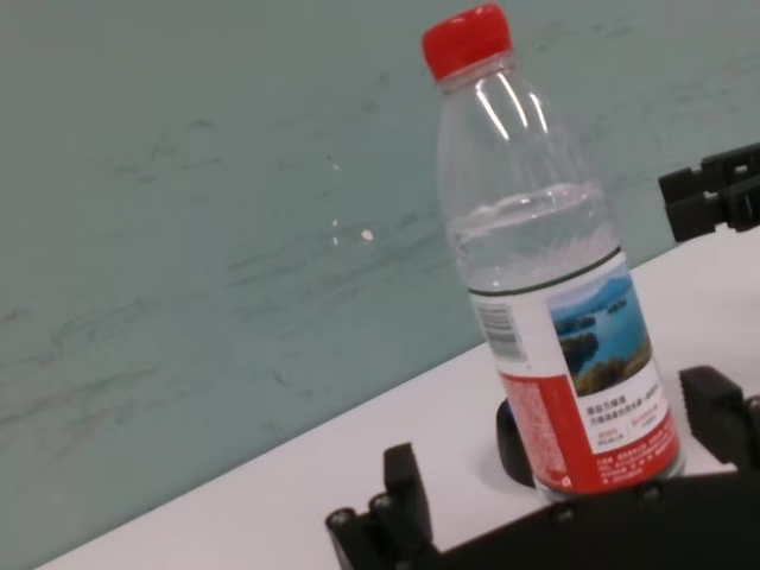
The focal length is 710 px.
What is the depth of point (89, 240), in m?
0.482
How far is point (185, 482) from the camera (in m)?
0.523
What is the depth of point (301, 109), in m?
0.530
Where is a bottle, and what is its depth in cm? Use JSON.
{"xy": [531, 232], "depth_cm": 26.2}
